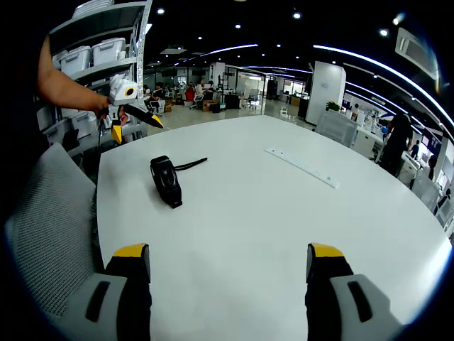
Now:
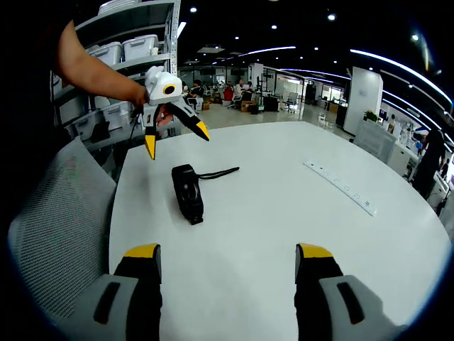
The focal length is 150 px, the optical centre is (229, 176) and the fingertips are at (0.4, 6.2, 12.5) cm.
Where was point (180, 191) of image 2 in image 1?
[160, 177]
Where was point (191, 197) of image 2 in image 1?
[170, 182]
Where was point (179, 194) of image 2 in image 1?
[158, 182]
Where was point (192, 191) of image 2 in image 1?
[171, 177]
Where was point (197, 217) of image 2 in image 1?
[177, 201]
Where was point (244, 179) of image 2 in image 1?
[214, 168]
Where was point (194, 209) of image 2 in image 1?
[174, 193]
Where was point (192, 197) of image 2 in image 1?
[171, 182]
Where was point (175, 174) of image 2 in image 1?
[154, 164]
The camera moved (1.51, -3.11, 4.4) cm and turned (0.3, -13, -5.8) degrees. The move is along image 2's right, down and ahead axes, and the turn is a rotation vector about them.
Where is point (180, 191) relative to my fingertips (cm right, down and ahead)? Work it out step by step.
Same point in image 1: (160, 177)
Lens distortion: too large to triangulate
Depth ≈ 24.9 cm
Right of the camera ≈ -8.4 cm
Down from the camera ≈ 2.6 cm
Offset = (right, down, depth) - fingertips = (-8.4, 2.6, 24.9) - (0.4, 6.2, 12.5) = (-8.8, -3.6, 12.4) cm
Is that point where the fingertips would close? no
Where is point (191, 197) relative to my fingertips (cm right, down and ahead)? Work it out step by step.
Same point in image 1: (170, 182)
Lens distortion: small
With the camera's turn undone = (170, 182) rotated by (-0.3, 13, 5.8) degrees = (206, 178)
Parallax in y = 178 - 197 = -19 px
Pixels from centre = 178 - 176 = 2 px
Depth = (focal length × move down - pixels from centre × move ahead) / parallax = (150 × (-3.11) - 2 × 4.4) / (-19) = (-466.5 - 8.8) / (-19) = -475.3 / (-19) = 25.0 cm
Right of the camera ≈ -6.5 cm
Down from the camera ≈ 3.6 cm
Offset = (right, down, depth) - fingertips = (-6.5, 3.6, 25.0) - (0.4, 6.2, 12.5) = (-6.9, -2.6, 12.5) cm
Is that point where the fingertips would close? no
